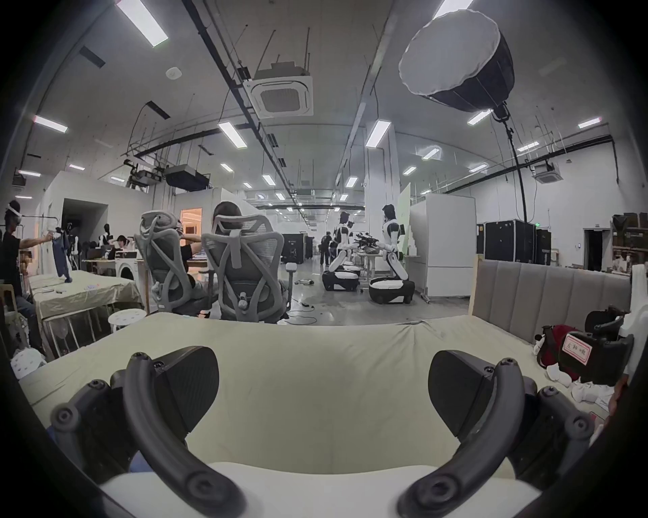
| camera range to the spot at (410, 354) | 25 in |
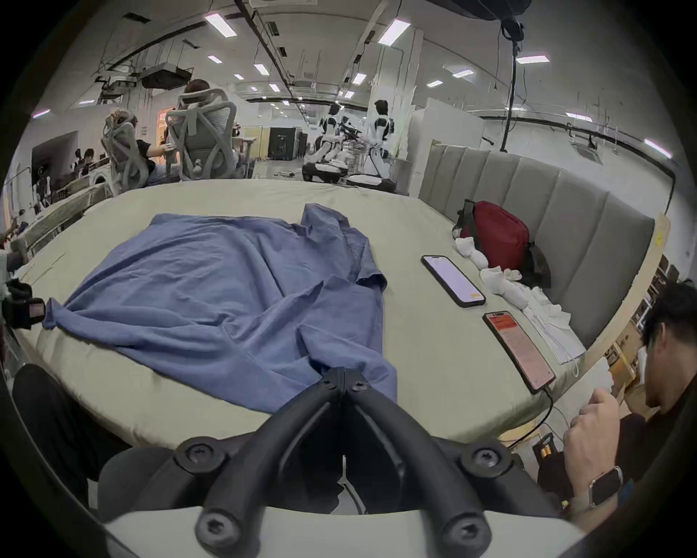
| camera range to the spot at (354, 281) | 12 in |
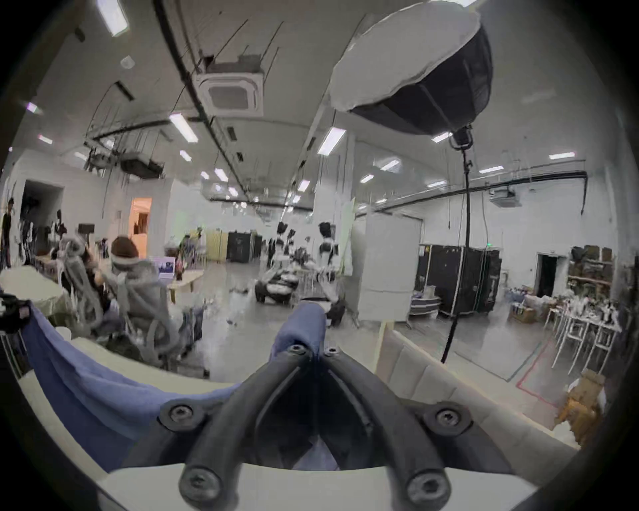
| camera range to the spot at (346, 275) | 132 in |
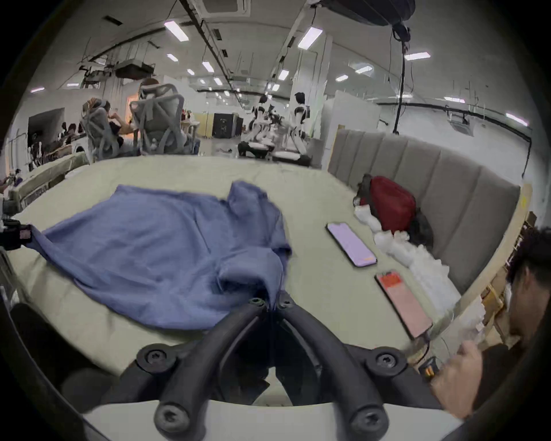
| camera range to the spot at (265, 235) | 13 in |
